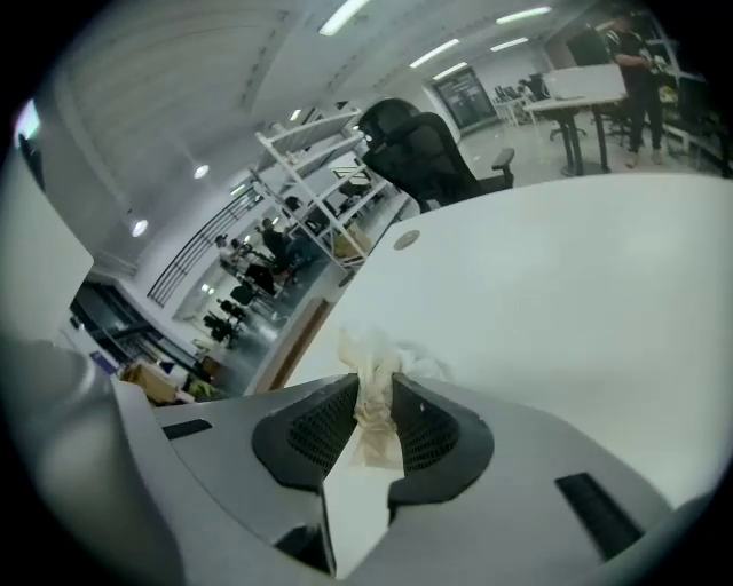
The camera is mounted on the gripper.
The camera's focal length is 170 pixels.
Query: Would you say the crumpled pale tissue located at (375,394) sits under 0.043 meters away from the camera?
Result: no
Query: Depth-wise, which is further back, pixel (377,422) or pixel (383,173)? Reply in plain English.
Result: Pixel (383,173) is deeper.
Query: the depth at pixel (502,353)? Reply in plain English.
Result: 0.114 meters from the camera.
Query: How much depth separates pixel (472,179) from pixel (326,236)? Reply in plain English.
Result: I'd say 1.833 meters.
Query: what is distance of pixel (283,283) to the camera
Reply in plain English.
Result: Looks like 3.250 meters.
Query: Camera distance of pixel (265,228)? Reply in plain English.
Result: Maybe 2.887 meters.
